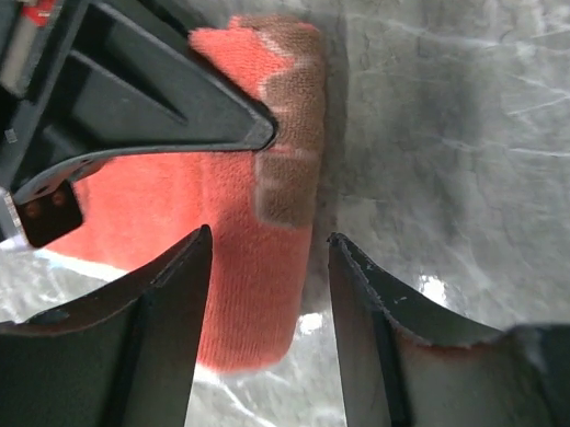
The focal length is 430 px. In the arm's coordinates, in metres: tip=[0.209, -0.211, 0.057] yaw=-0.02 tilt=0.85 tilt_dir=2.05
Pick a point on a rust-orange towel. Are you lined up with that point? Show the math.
Rust-orange towel: at (148, 200)
Where the gripper would land if it went straight down: (285, 233)
Error right in the picture: about -0.091 m
Error up in the picture: about 0.000 m
Picture right, in the arm's axes = (cos(yaw), sin(yaw)) = (cos(-0.02), sin(-0.02)) = (1.000, -0.020)
Picture up, in the arm's axes = (-sin(yaw), cos(yaw)) = (0.020, 1.000)
Move = error right * picture right + error up * picture up = -0.091 * (1.000, -0.020) + 0.000 * (0.020, 1.000) = (-0.091, 0.002) m
New position = tip + move = (0.209, -0.211) + (-0.091, 0.002) = (0.118, -0.209) m
Length of the move = sqrt((-0.091)^2 + 0.002^2) = 0.091 m
Lined up (within 0.02 m)? 0.091 >= 0.02, so no
